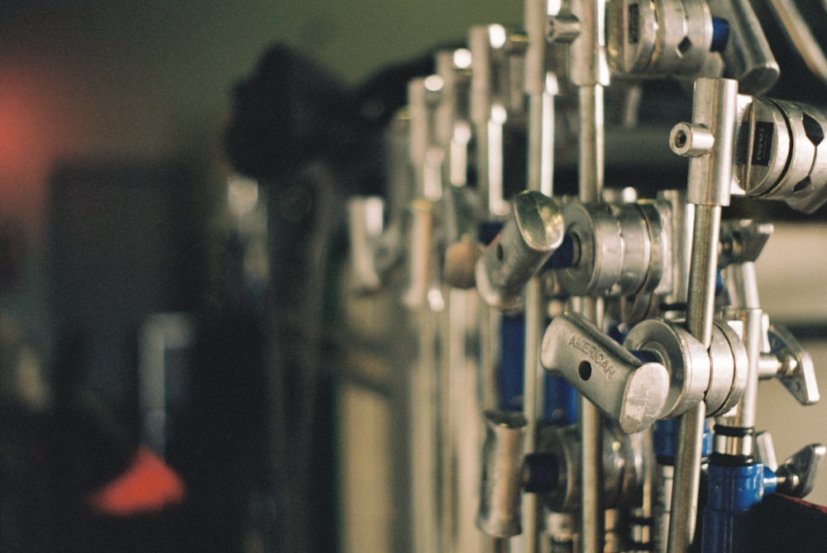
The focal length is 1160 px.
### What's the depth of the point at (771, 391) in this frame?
approx. 79.6 cm

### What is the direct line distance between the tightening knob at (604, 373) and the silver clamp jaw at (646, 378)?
approx. 2.6 cm

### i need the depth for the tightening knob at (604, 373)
approx. 67.6 cm

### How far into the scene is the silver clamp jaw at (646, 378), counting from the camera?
approx. 66.1 cm

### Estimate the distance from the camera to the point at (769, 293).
approx. 82.5 cm

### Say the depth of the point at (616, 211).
approx. 75.7 cm

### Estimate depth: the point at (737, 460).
approx. 73.1 cm

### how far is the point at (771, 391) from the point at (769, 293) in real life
approx. 7.4 cm

